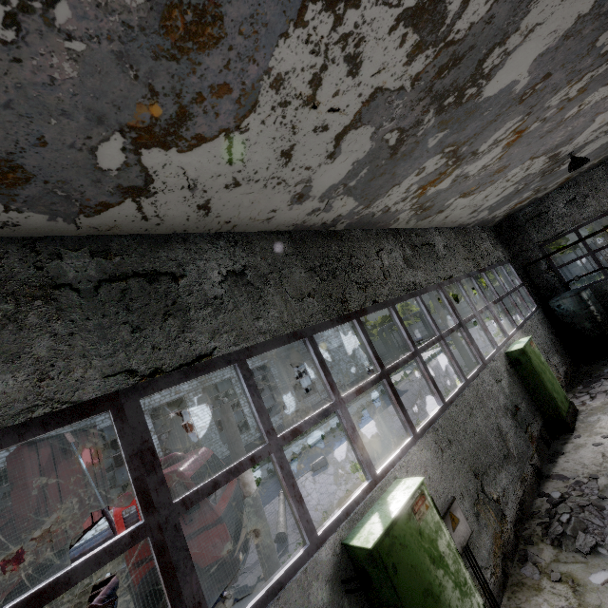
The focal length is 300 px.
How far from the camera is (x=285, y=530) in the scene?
984 cm

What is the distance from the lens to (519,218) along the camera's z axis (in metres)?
14.3

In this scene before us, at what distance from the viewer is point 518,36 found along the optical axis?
3.52m

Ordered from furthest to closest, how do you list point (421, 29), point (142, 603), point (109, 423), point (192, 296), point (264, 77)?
point (109, 423) > point (142, 603) > point (192, 296) > point (421, 29) > point (264, 77)

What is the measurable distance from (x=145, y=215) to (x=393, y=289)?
5.15 meters

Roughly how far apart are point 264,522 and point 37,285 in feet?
27.3

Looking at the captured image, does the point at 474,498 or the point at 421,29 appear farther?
the point at 474,498

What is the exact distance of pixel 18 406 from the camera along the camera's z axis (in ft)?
8.35

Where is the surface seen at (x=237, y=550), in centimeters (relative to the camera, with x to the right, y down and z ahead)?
(-164, 603, 743)

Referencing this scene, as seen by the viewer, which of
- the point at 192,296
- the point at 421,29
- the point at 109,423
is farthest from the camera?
the point at 109,423

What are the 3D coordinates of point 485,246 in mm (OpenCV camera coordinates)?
(7565, -2390, 12641)

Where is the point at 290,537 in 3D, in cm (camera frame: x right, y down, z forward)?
(-44, 753, 982)

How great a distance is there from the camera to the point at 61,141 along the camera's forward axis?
2389 mm

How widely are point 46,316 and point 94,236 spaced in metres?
1.08

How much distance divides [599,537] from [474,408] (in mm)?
2552

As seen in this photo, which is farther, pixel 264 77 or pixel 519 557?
pixel 519 557

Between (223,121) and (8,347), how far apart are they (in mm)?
2797

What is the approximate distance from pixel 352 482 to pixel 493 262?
33.8ft

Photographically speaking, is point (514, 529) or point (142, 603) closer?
point (514, 529)

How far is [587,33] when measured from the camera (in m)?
4.03

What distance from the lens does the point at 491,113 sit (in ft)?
16.0

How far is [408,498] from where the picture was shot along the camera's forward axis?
391cm

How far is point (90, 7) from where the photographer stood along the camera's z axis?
1.77 m
